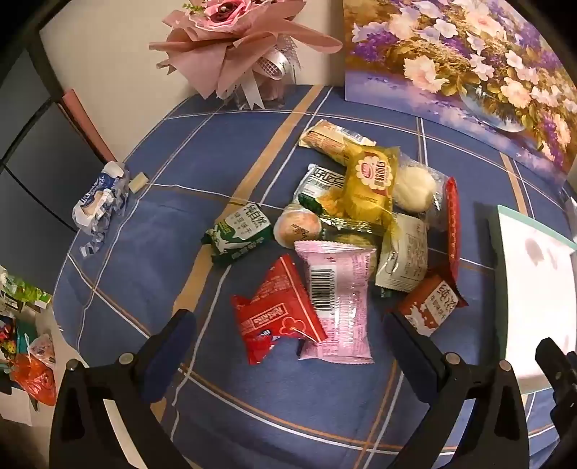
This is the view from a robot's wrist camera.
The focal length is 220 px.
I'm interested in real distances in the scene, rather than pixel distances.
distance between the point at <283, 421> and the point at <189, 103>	716 millimeters
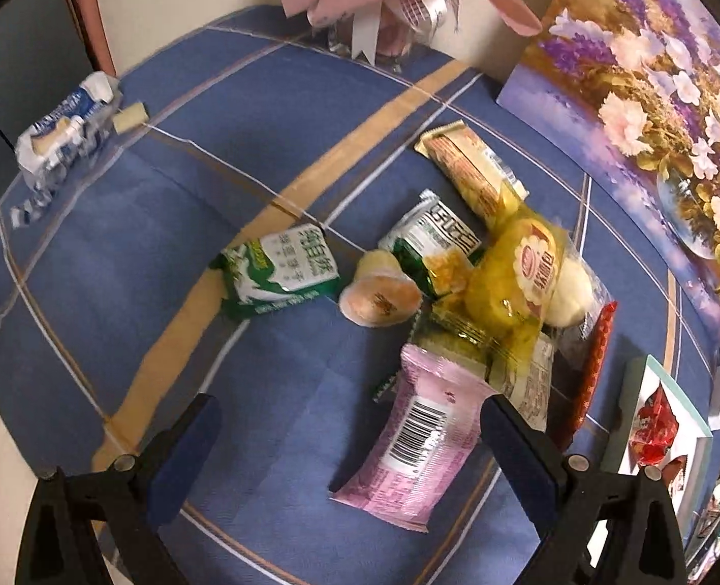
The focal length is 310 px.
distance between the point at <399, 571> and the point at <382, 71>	478 millimeters
